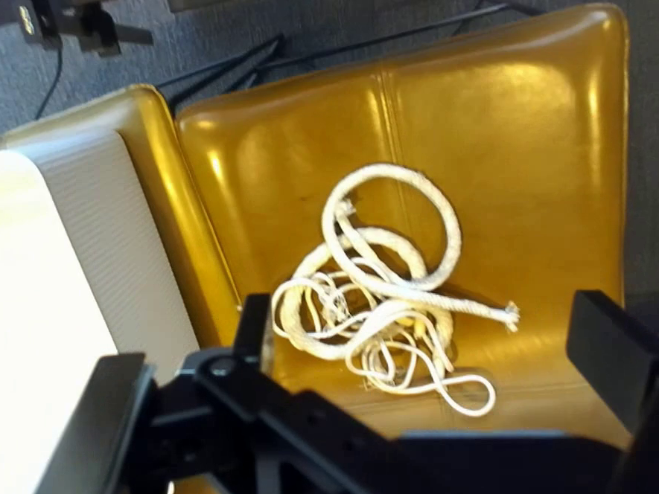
Question: what is distance of the chair at (519, 149) to the camera
Measure in cm. Digits only.
Answer: 56.1

Question: What's the z-distance of the thick length at (400, 290) from the camera in cm? Digits only.
Answer: 60.9

Question: Find the distance between the spot at (358, 50) and the camera. Measure in cm. Digits only.
Answer: 119.7

